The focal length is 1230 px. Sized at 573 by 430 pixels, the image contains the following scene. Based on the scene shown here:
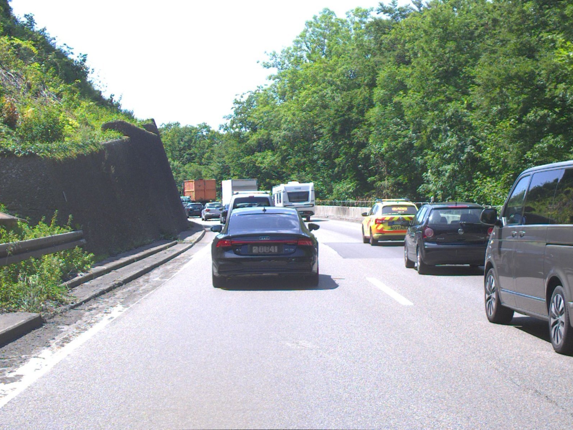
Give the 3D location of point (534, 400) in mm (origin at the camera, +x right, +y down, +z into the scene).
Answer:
(1945, 1445, 9651)

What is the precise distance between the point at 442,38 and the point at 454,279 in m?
49.1

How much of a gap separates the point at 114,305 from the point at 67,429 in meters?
10.2

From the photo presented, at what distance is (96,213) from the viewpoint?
28.4 m

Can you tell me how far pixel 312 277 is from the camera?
20.4m

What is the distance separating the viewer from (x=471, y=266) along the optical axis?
78.7ft

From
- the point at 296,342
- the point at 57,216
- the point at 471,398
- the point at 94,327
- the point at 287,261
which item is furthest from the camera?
the point at 57,216

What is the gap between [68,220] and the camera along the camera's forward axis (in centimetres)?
2471

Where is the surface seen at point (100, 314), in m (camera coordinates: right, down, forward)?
(-2.56, 1.36, 16.87)

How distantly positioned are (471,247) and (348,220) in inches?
2184

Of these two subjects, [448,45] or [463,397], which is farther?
[448,45]

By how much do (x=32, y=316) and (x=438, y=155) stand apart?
59365mm

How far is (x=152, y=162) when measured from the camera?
4655cm

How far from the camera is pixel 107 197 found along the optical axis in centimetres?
3098

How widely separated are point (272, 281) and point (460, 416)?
11.6m

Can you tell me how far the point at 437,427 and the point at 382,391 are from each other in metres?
1.54

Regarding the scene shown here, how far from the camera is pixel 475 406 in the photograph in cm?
935

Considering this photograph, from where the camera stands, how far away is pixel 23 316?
14.7 m

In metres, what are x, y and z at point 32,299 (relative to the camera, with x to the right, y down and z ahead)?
(-3.29, 1.09, 15.84)

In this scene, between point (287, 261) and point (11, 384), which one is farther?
point (287, 261)

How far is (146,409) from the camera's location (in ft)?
29.9

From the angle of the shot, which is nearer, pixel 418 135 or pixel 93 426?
pixel 93 426

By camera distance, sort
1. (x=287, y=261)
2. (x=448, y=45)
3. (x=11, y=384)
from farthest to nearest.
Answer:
(x=448, y=45), (x=287, y=261), (x=11, y=384)
